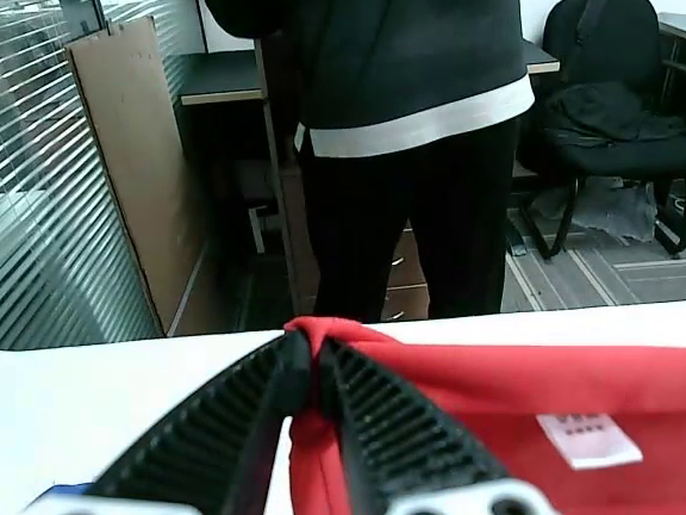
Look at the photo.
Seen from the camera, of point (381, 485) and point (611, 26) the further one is point (611, 26).
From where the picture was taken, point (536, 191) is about 227.2 cm away.
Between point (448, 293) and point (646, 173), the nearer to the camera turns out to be point (448, 293).
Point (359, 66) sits 73.6 cm from the camera.
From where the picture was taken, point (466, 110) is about 77.3 cm away.
